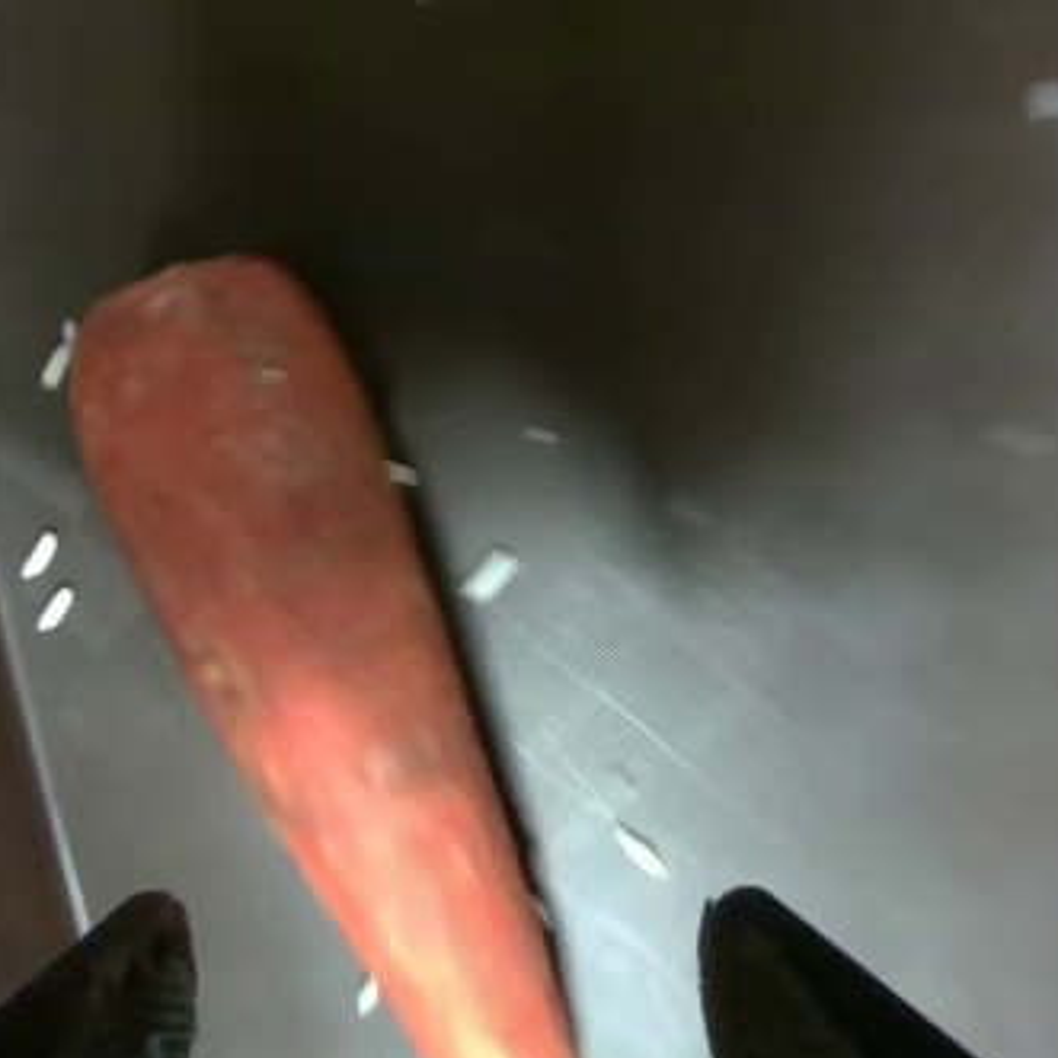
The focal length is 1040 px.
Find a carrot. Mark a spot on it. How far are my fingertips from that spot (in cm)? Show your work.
Where the fingertips would meet: at (438, 943), depth ≈ 9.5 cm
Carrot: at (231, 449), depth ≈ 9.6 cm
Forward = object depth − fingertip depth = 9.6 − 9.5 = 0.1 cm
Right of the fingertips ≈ -1.9 cm
Down from the fingertips ≈ -4.5 cm
Straight-line distance = √(forward² + right² + down²) = √(0.1² + (-1.9)² + (-4.5)²) = 4.9 cm
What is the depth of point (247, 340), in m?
0.098
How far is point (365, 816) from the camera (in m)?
0.111
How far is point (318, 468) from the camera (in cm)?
10.3
